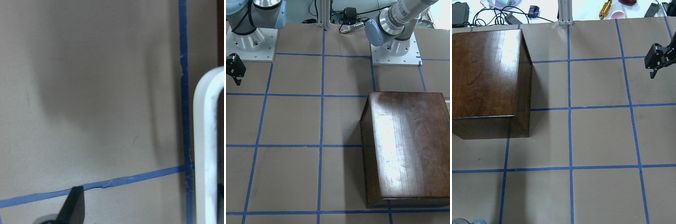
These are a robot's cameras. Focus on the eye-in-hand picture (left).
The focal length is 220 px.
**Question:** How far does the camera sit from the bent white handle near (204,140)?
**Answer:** 139 mm

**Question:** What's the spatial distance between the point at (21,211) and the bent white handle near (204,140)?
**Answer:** 232 mm

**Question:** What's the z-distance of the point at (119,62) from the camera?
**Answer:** 253 mm

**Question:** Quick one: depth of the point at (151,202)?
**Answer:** 298 mm

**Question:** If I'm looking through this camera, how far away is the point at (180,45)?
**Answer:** 261 mm

